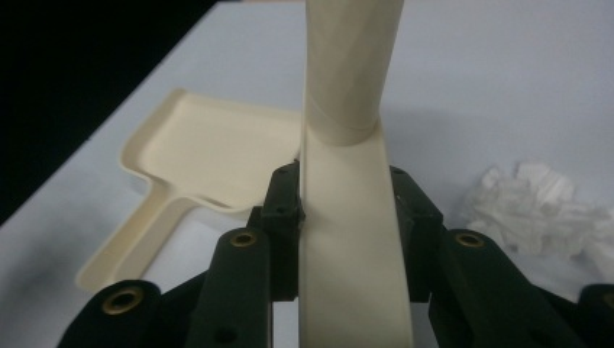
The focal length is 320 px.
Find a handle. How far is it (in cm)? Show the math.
Position in the image: (122, 258)
Endpoints: (96, 290), (174, 197)
Apparent span = √((174 − 96)² + (290 − 197)²) = 121 px
Actual span ≈ 8.0 cm
Distance from the camera = focal length × actual span ÷ apparent span = 320 × 8.0 ÷ 121 = 21.2 cm
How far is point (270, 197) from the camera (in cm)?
8.6
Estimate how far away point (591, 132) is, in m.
0.175
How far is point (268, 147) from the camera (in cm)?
24.6
